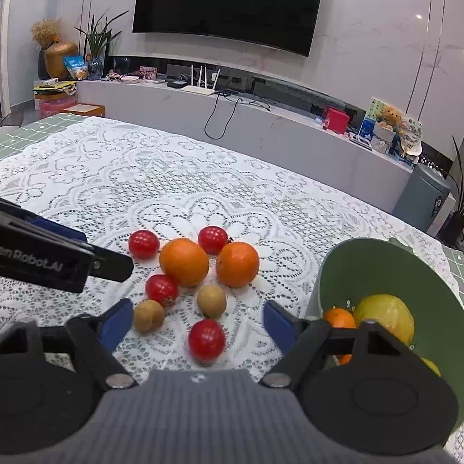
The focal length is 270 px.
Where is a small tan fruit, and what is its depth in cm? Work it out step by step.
Pixel: (148, 313)
Edges: (149, 299), (149, 331)
Apparent span = 331 - 299 = 32 px
True span ≈ 2.5 cm
Distance from the camera = focal length × true span / apparent span = 270 × 2.5 / 32 = 21.1 cm
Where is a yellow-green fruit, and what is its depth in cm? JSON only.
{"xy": [386, 309], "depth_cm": 18.6}
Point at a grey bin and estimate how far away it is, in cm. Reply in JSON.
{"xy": [426, 190], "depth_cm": 96.5}
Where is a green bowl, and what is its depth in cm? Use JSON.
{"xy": [360, 268], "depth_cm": 22.7}
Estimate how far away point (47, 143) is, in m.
0.472
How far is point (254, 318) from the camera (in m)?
0.237
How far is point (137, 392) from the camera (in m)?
0.048
